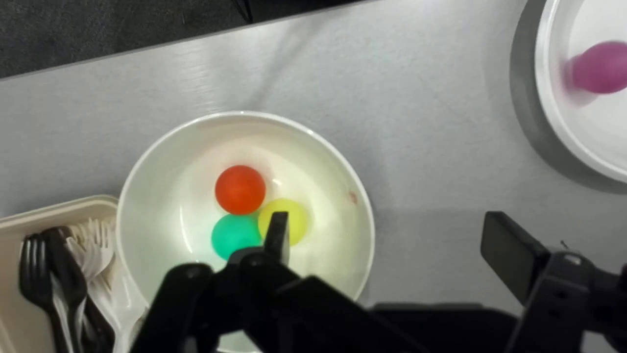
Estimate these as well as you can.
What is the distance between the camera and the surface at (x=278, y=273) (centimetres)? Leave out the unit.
10.7
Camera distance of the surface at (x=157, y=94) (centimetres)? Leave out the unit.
30.0
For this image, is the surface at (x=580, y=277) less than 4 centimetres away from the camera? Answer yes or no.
No
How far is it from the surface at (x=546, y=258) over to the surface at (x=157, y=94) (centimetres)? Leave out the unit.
29.2
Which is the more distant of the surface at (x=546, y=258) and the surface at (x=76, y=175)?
surface at (x=76, y=175)
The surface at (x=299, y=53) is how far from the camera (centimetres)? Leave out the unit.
29.5
